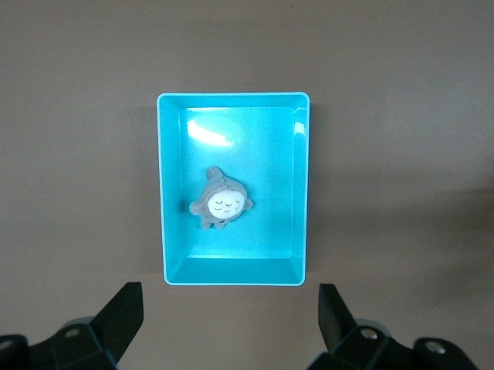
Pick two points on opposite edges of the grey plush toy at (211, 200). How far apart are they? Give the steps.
Physical size: about 9.5 cm
Opposite edges: (194, 214), (237, 182)
Size in pixels = sqrt((237 - 194)^2 + (214 - 182)^2) = 54 px
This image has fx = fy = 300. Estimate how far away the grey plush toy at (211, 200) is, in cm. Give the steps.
Distance = focal length * physical size / size in pixels = 300 * 9.5 / 54 = 52.8 cm
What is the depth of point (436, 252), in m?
0.605
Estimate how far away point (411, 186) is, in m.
0.587
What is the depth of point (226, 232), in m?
0.606
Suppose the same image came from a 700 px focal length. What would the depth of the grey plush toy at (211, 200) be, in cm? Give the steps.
Distance = focal length * physical size / size in pixels = 700 * 9.5 / 54 = 123.1 cm
